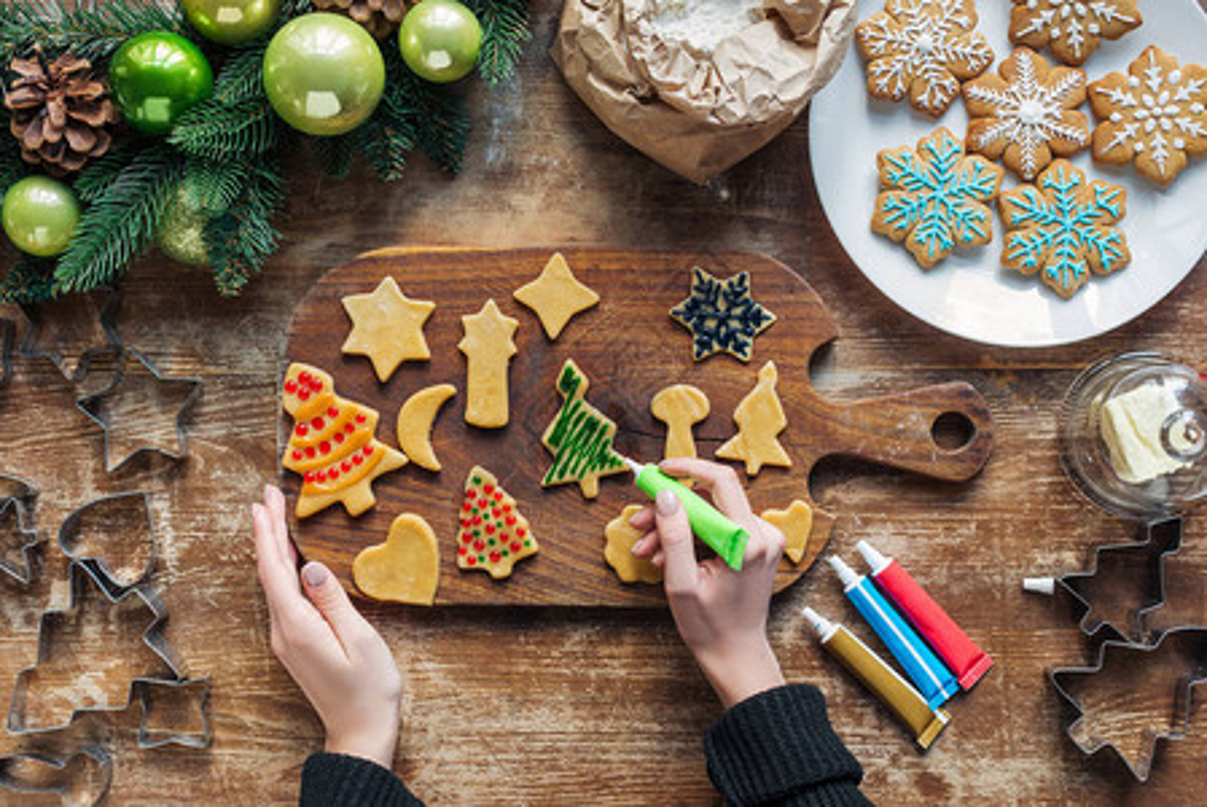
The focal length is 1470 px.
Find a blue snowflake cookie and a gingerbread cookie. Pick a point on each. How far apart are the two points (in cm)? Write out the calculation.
Blue snowflake cookie: pixel (1065, 229), depth ~ 87.1 cm
Gingerbread cookie: pixel (331, 445), depth ~ 86.6 cm
Offset in the image plane ~ 45.1 cm
Depth offset = 87.1 - 86.6 = 0.5 cm
Total distance = sqrt(offset in the image plane**2 + depth offset**2) = sqrt(45.1**2 + 0.5**2) = 45.1 cm
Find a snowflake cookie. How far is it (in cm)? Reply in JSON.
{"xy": [936, 197], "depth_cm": 86.8}
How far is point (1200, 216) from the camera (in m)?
0.88
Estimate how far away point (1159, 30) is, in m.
0.88
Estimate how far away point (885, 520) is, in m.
0.89
